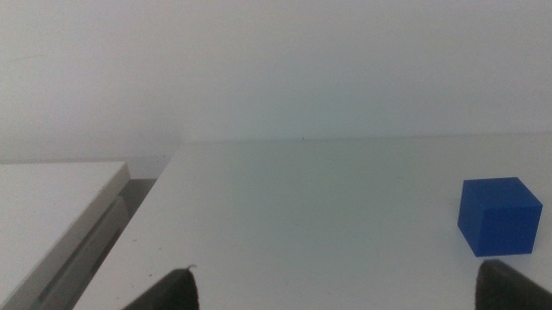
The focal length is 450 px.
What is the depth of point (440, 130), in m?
0.625
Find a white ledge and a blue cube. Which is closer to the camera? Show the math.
White ledge: pixel (60, 221), depth ≈ 46.8 cm
Blue cube: pixel (500, 215), depth ≈ 38.1 cm
Comparison: 38.1 < 46.8
Closer to the camera: blue cube
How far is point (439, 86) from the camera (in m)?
0.595
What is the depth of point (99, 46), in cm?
57.0
